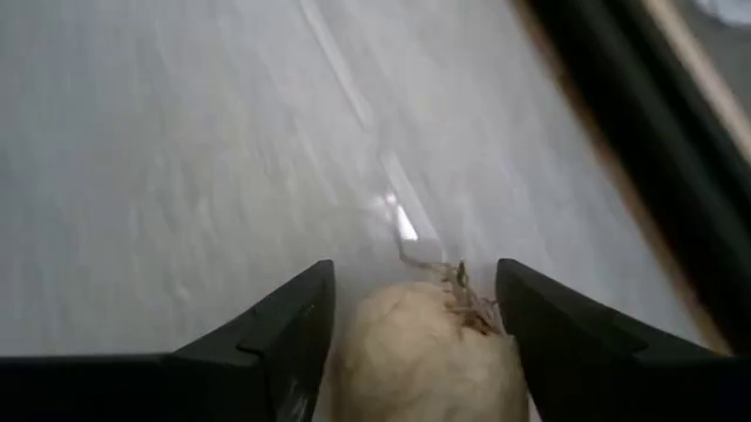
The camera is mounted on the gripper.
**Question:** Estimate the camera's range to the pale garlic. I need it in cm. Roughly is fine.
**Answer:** It's about 9 centimetres away.

